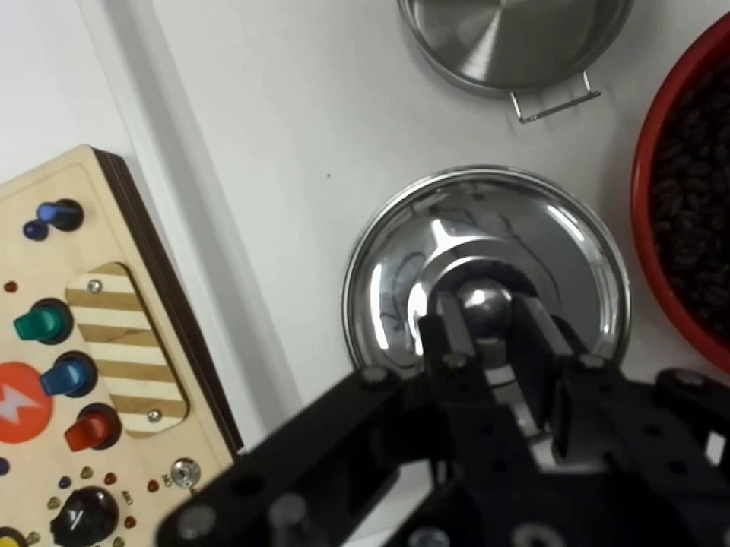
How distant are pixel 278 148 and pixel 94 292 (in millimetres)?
112

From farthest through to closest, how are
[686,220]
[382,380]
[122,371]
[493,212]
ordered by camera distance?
[122,371]
[686,220]
[493,212]
[382,380]

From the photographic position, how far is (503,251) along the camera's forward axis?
0.181m

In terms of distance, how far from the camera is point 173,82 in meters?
0.288

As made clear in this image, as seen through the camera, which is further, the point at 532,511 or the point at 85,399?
the point at 85,399

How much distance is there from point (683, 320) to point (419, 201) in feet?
0.371

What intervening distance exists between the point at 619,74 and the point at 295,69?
15.7 centimetres

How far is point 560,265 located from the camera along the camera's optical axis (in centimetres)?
18.2

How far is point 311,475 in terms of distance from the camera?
0.300ft

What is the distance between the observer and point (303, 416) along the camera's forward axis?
10.7 centimetres

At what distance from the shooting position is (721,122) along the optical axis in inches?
9.29

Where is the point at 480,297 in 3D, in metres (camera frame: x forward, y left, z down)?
(0.172, -0.036, 0.007)

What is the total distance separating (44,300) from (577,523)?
10.72 inches

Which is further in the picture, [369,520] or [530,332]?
[369,520]

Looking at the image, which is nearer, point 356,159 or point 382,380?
point 382,380

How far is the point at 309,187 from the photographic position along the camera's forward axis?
0.282 meters

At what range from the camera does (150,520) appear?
0.900 ft

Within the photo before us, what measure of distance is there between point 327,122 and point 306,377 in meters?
0.130

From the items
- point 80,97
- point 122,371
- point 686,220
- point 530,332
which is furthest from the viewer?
point 80,97

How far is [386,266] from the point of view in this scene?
188mm

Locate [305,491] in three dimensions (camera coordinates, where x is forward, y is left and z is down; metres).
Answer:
(0.090, 0.010, 0.035)

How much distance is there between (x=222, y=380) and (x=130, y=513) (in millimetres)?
81

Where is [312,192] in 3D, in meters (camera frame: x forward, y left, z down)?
(0.282, 0.026, -0.041)
